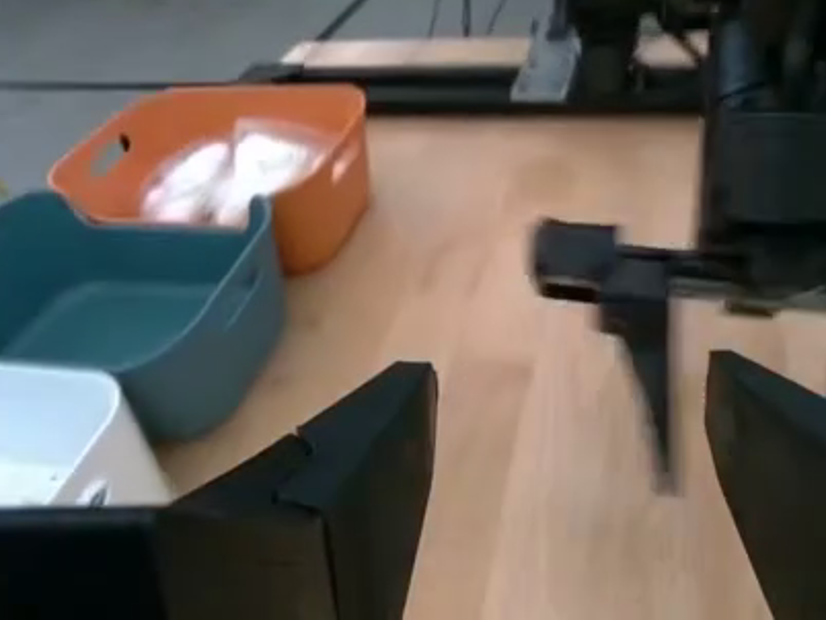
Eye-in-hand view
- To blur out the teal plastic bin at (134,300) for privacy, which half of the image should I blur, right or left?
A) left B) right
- A) left
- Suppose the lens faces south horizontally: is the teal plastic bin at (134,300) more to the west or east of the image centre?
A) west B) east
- B) east
